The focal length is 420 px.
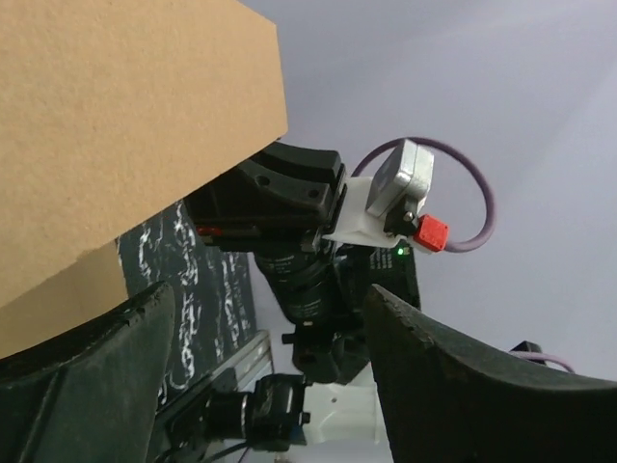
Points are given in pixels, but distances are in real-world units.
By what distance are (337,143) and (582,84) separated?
407 mm

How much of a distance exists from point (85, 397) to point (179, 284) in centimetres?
48.8

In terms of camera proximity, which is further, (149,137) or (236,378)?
(236,378)

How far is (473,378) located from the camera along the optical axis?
65 millimetres

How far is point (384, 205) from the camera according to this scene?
0.272 m

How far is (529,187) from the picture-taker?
738 mm

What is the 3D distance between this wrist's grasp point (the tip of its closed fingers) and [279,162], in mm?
144

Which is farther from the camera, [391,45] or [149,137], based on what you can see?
[391,45]

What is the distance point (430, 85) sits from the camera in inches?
30.07

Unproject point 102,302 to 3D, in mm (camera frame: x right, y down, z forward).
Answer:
(-199, 69, 386)

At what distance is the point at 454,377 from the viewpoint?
70mm

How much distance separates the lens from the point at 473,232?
759mm

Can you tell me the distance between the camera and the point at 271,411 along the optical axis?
0.507 meters

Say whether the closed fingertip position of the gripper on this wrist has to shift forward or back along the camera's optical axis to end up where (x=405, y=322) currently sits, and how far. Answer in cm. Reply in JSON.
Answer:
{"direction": "back", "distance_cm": 4.7}

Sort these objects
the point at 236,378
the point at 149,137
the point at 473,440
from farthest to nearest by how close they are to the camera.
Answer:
the point at 236,378 → the point at 149,137 → the point at 473,440

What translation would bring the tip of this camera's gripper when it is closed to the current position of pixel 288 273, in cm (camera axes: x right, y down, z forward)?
(0.0, 1.2, 16.4)

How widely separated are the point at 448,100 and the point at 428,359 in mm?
757

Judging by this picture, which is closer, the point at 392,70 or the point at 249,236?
the point at 249,236

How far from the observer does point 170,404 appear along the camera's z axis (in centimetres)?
48.6

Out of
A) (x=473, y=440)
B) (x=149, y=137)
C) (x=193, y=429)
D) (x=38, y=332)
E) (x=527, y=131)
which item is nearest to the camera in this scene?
(x=473, y=440)

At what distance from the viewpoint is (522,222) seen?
74.3 centimetres

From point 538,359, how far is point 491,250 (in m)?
0.333

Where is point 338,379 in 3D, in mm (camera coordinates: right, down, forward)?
(28, 140, 395)

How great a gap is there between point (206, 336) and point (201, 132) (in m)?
0.479

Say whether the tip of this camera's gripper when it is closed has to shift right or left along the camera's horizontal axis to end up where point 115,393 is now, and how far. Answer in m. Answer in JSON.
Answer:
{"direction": "left", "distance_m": 0.026}

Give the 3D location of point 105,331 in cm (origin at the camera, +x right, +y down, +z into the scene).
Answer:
(-4.6, 2.2, 9.0)

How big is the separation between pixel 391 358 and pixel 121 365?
0.208 ft
